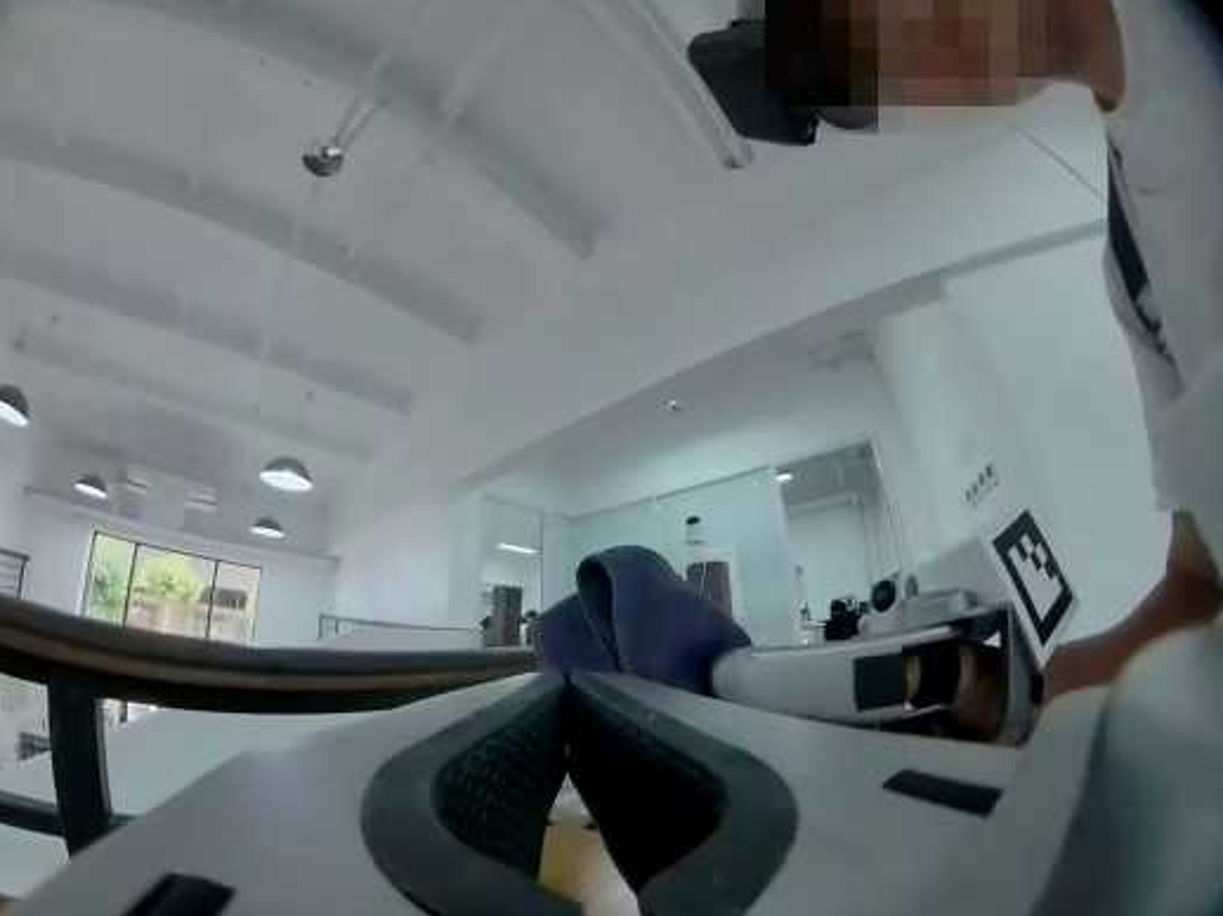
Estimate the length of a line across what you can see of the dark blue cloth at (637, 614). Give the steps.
Actual size ≈ 8.0 cm
Opposite edges: (559, 602), (741, 632)
Apparent size = sqrt((741 - 559)^2 + (632 - 602)^2) = 184 px
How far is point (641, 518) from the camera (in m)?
4.964
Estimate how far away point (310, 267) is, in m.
2.708
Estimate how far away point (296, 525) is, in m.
6.055
